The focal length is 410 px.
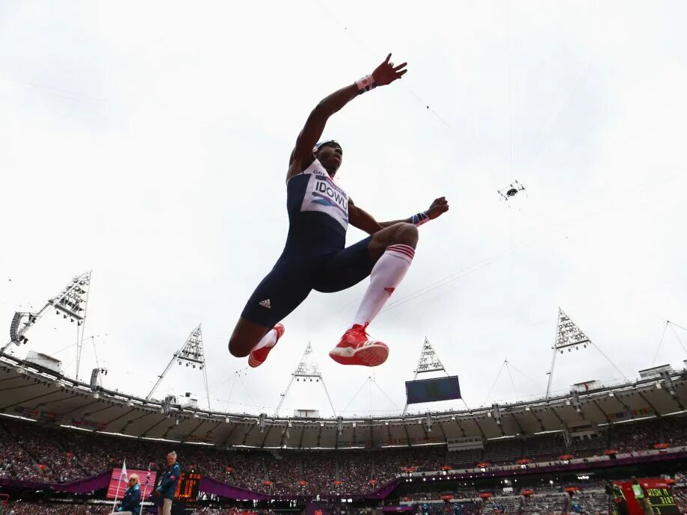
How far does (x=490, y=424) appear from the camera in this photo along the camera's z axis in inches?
1351

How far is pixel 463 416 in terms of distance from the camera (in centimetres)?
3389

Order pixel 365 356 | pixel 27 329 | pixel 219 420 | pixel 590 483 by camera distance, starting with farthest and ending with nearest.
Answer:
pixel 219 420, pixel 590 483, pixel 27 329, pixel 365 356

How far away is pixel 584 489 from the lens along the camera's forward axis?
88.9ft

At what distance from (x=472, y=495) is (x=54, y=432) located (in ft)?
104

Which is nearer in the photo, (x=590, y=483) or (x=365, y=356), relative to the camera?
(x=365, y=356)

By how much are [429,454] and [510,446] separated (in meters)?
7.25

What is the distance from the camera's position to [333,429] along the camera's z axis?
36015 mm

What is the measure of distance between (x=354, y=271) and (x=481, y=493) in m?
34.5

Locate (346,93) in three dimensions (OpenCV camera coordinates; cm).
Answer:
(3, -147, 368)

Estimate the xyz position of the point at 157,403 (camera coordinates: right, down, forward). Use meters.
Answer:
(-13.41, 10.55, 29.45)

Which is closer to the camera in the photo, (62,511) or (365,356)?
(365,356)

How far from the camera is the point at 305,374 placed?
112ft

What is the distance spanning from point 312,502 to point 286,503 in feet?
10.9

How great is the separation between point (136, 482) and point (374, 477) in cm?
3369

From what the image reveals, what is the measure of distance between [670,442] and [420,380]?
17990mm

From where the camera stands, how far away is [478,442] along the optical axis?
35736mm

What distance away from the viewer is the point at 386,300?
3.59m

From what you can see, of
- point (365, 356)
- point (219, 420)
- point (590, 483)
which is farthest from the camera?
point (219, 420)

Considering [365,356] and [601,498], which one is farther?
[601,498]

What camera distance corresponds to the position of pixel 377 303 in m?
3.54

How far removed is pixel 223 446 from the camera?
121 ft

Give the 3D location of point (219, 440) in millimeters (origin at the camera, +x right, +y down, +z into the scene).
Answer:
(-10980, 16295, 35981)
